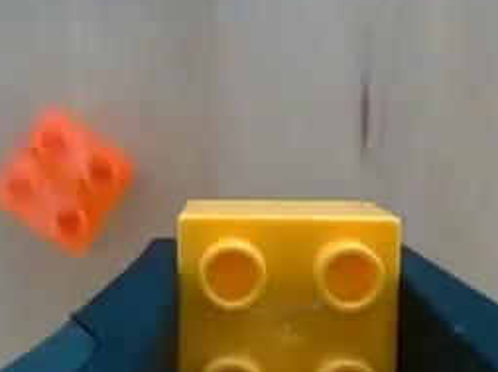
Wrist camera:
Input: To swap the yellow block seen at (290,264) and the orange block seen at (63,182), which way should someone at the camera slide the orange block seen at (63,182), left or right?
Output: right
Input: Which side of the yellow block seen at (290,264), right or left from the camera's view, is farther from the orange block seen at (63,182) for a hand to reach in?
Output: right
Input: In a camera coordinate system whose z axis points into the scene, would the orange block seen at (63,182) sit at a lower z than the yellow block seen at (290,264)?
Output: no
